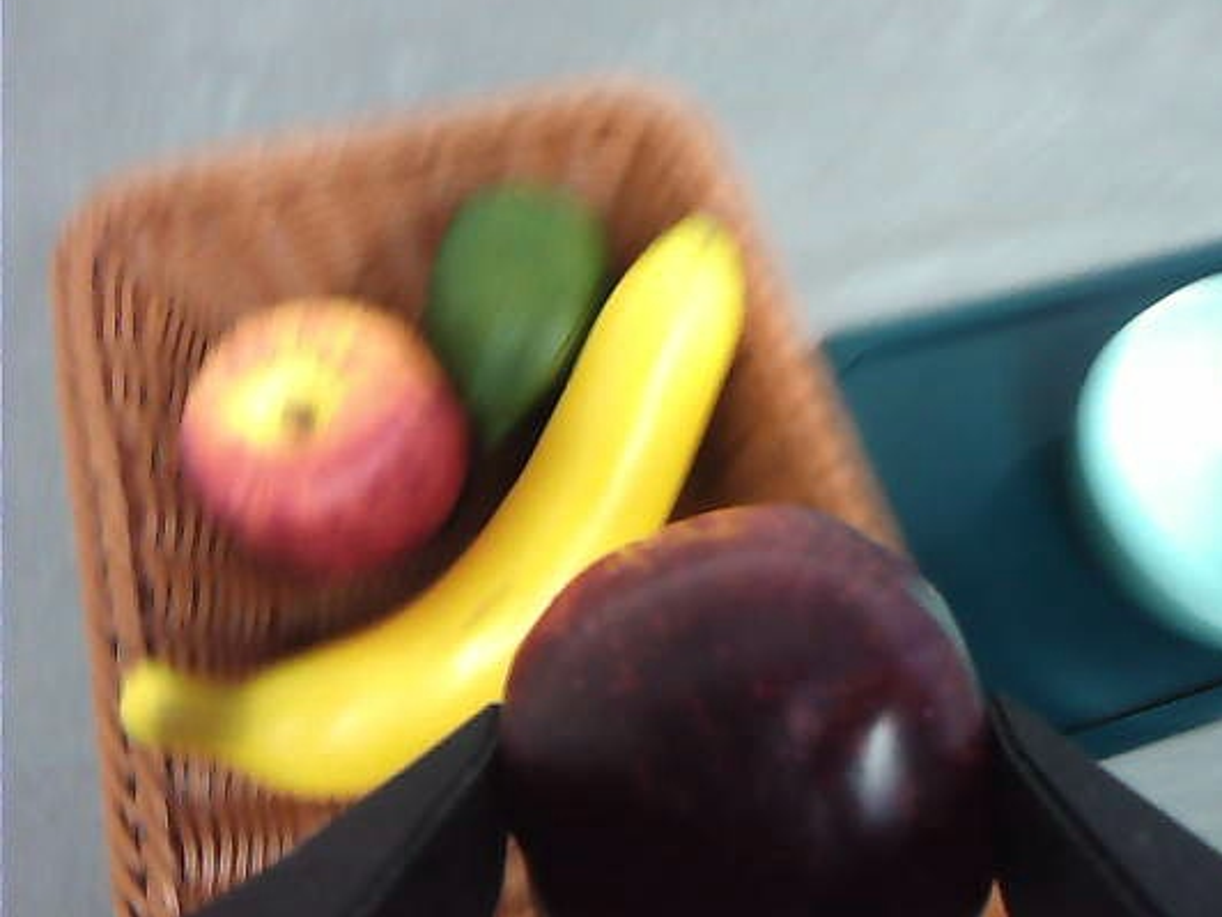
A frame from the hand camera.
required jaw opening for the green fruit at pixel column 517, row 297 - 5 centimetres
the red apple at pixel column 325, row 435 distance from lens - 26 centimetres
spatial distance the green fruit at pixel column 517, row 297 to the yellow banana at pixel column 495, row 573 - 8 centimetres
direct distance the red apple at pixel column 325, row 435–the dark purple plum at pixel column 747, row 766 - 20 centimetres
